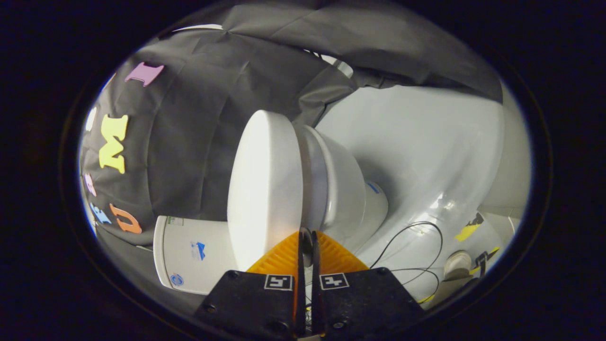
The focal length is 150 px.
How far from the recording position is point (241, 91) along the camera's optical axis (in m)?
0.599

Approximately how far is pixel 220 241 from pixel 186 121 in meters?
0.659

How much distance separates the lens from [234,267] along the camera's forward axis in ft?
1.166

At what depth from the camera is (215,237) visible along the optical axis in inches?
16.86

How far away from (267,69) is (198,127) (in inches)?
18.74

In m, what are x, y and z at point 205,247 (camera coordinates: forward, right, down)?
(0.368, -0.349, 0.295)

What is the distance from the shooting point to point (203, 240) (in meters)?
0.391

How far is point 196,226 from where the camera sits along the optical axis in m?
0.429

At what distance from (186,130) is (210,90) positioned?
0.874 feet

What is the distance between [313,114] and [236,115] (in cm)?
43.3

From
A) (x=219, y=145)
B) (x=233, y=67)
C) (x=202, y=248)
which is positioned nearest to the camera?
(x=202, y=248)

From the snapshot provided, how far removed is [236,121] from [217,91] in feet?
0.744

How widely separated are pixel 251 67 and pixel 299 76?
0.822 feet

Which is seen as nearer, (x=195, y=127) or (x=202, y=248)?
(x=202, y=248)

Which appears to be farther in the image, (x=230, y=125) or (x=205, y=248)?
(x=230, y=125)

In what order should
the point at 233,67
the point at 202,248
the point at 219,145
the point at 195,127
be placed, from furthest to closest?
the point at 219,145 → the point at 195,127 → the point at 233,67 → the point at 202,248

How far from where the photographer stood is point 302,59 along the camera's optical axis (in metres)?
0.522

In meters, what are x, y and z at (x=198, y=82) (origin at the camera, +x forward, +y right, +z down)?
(0.458, -0.535, -0.510)

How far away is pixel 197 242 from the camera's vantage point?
1.210 ft

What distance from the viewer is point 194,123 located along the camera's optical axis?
0.570 meters

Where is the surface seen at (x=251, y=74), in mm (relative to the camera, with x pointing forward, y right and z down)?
(550, -273, -549)

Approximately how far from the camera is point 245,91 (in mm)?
605
